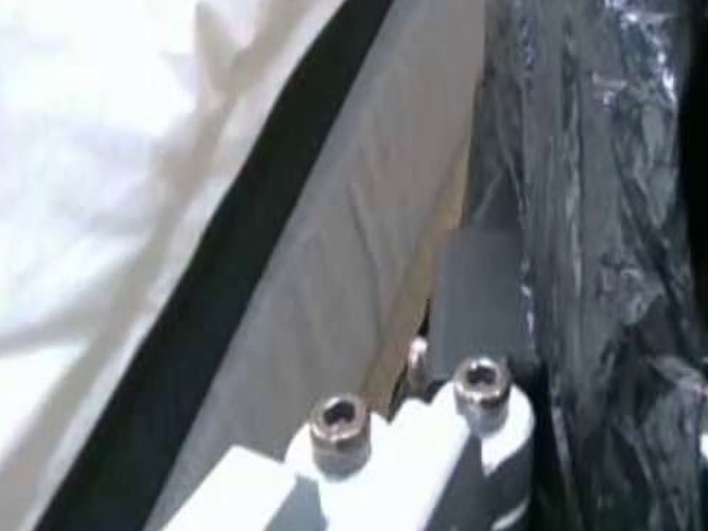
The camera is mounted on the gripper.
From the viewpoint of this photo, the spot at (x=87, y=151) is 32 cm away.
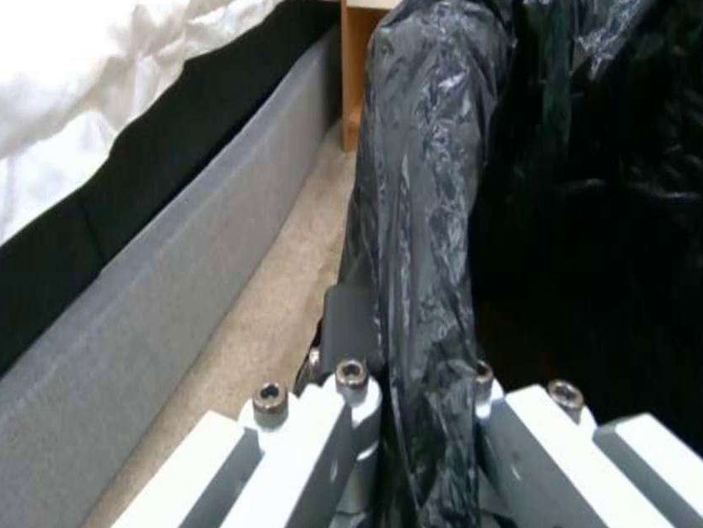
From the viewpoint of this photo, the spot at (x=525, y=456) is 8 cm away.
